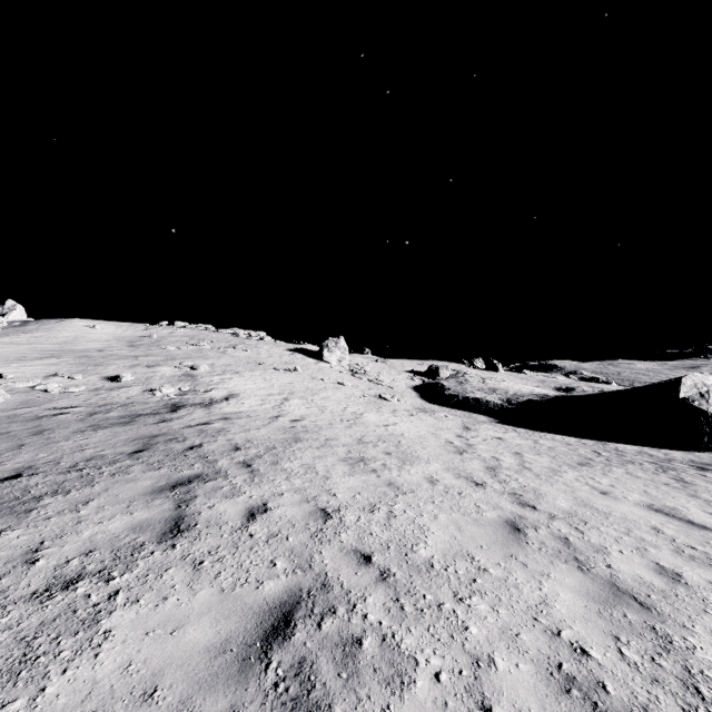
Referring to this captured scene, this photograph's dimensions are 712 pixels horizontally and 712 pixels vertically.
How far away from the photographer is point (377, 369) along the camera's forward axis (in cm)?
4109

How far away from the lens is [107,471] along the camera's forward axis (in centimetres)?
706

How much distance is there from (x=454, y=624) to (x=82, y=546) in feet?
14.7

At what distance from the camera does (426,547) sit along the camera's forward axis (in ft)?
16.1

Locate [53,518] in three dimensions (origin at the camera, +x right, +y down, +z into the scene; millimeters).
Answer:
(-4305, 2323, 5074)

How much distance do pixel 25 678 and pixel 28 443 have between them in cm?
837

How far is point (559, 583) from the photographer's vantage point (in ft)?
14.3

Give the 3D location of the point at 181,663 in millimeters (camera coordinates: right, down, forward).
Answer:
(-1418, 2506, 2900)

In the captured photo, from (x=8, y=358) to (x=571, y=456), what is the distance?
1141 inches

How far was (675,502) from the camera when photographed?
27.5 ft

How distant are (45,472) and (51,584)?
166 inches

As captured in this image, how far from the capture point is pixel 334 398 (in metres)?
22.8

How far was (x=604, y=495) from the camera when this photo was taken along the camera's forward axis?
8219mm

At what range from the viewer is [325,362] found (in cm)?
3703

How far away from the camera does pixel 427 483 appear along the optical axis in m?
7.83

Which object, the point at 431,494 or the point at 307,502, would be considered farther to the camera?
the point at 431,494

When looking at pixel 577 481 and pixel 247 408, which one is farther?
pixel 247 408

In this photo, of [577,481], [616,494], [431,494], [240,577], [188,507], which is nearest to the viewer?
[240,577]

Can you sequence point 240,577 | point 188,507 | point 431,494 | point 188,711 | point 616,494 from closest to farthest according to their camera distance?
point 188,711, point 240,577, point 188,507, point 431,494, point 616,494

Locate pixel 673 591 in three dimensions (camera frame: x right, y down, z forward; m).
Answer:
(3.91, 2.89, 4.38)

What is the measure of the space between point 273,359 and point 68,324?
73.7 ft

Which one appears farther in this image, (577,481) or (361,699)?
(577,481)

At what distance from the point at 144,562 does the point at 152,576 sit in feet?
1.15
